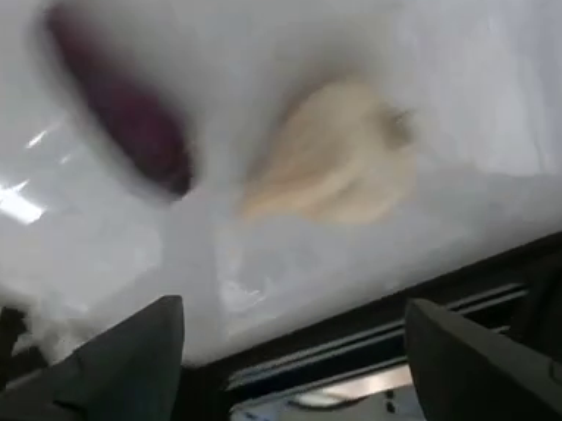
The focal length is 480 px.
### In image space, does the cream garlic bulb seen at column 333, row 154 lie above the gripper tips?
Yes

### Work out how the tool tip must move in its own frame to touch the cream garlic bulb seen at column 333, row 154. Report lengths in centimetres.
Right: 1.1 cm; up: 3.1 cm; forward: 2.9 cm

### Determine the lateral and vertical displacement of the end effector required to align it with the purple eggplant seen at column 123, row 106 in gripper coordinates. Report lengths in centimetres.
Left: 4.6 cm; up: 4.2 cm

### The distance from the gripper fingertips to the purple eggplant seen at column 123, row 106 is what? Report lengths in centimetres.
7.3 cm

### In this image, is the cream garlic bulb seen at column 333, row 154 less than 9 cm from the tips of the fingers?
Yes

